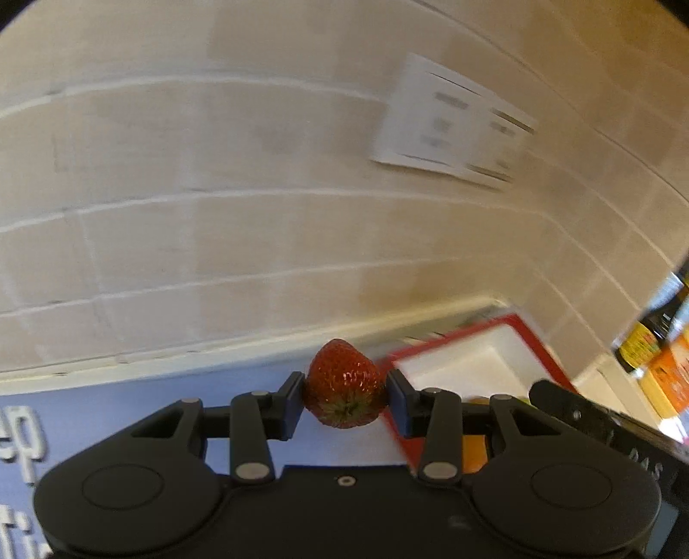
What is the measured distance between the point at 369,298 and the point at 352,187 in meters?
0.141

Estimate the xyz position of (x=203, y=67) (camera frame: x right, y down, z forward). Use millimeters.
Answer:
(-74, -121, 123)

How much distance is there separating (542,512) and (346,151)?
21.6 centimetres

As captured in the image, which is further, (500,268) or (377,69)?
(500,268)

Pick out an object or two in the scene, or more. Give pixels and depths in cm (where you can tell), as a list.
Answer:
- beige tiled wall (215, 214): 19.5 cm
- orange packet (659, 357)
- red strawberry (344, 382): 12.8 cm

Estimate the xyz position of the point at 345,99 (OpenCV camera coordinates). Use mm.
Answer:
(1, -124, 172)

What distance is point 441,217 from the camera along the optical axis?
29.4cm

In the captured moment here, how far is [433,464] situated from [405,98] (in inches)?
8.37

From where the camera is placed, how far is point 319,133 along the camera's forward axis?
18.5 cm

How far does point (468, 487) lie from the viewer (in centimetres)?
5.3

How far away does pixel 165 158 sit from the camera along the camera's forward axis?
15.1 cm

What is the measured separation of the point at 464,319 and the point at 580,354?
0.187 metres

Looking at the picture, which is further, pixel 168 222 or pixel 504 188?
pixel 504 188

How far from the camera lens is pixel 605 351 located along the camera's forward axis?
32.5 centimetres

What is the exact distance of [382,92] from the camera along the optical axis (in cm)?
17.7

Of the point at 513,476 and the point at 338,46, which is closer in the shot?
the point at 513,476

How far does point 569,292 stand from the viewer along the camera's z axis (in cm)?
37.2

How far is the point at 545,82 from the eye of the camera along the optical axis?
20.8cm
